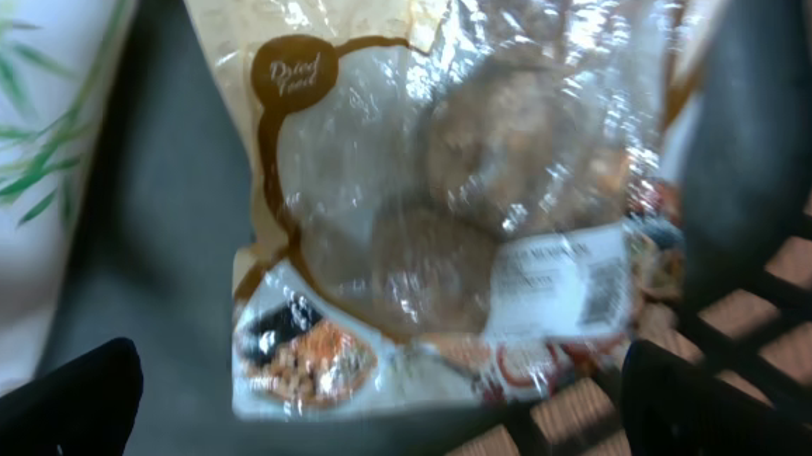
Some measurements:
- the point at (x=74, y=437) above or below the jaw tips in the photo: below
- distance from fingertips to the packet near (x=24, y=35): 0.10 m
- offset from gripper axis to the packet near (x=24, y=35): left 0.07 m and up 0.06 m
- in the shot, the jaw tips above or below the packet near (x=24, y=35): below
